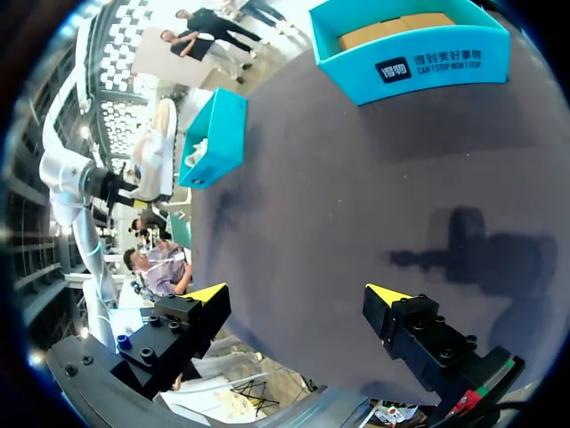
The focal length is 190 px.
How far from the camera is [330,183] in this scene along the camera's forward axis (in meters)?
0.369

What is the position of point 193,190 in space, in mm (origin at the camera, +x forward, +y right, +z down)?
(952, -595, -166)

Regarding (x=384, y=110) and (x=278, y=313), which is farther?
(x=278, y=313)

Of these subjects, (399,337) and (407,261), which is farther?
(407,261)

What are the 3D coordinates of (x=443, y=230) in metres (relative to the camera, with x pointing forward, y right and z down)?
(0.227, 0.226, 0.018)

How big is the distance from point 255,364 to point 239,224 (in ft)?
7.312

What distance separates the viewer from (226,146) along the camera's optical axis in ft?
1.793

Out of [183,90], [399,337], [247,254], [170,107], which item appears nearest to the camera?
[399,337]

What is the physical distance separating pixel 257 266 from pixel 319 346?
0.907 ft

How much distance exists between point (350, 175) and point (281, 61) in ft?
8.124

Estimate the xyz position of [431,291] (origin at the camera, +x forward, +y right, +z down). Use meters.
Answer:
(0.229, 0.217, 0.116)

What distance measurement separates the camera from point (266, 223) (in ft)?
1.622

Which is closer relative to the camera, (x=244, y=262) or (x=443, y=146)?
(x=443, y=146)

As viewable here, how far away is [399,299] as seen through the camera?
0.282 feet

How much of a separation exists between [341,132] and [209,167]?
1.545 ft

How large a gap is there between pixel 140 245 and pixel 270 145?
24.635ft

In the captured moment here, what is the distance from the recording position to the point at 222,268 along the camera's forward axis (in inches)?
26.31

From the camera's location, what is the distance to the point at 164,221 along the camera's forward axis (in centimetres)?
342.5

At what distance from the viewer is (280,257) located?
0.455m

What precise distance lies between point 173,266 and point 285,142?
173.3 centimetres

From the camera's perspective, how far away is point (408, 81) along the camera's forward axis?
22.3 centimetres

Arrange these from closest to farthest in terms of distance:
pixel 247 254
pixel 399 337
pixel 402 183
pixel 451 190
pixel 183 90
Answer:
pixel 399 337, pixel 451 190, pixel 402 183, pixel 247 254, pixel 183 90

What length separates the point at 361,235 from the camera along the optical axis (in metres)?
0.323
